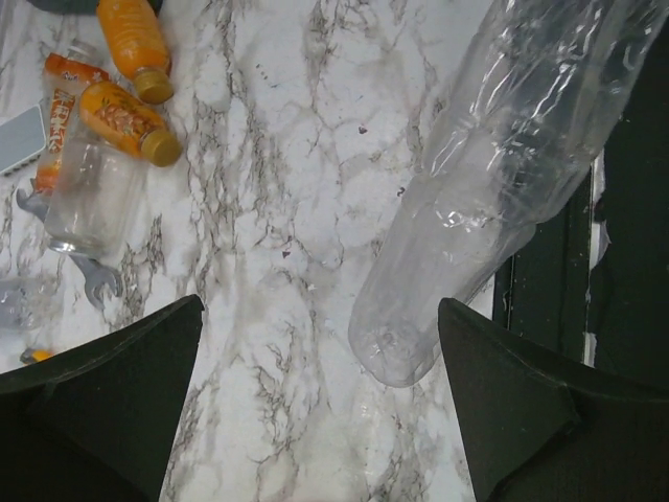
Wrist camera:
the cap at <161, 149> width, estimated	0.041 m
